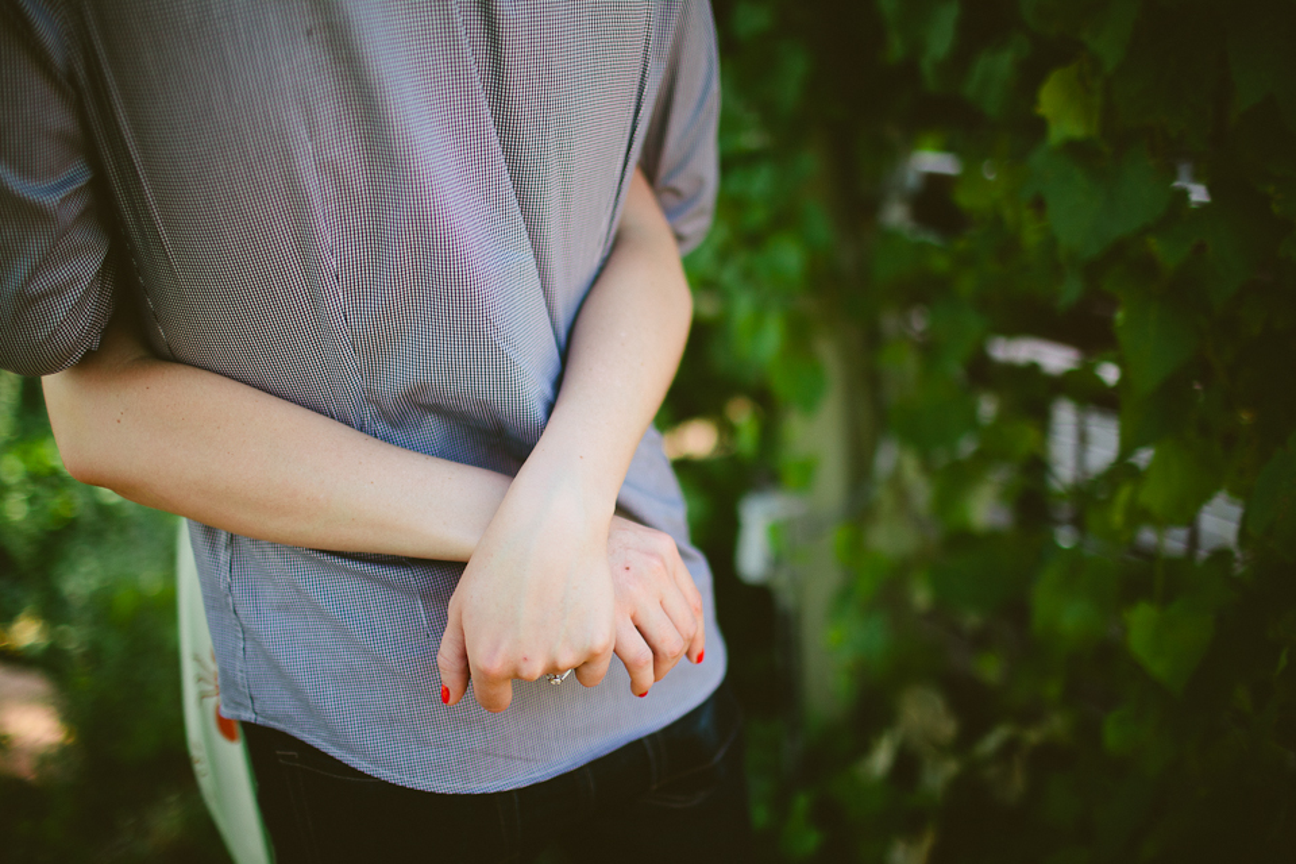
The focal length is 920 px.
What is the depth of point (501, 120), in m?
0.436
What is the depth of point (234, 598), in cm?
46.9
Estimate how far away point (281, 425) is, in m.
0.422
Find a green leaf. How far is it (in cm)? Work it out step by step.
Position in the image: (1098, 196)
Opposite edges: (1026, 191), (1169, 200)
Size in the image = √((1169 - 1026)² + (200 - 191)²) = 143 px
Real size ≈ 10.0 cm
Distance from the camera = focal length × real size / size in the image = 920 × 10.0 / 143 = 64.3 cm
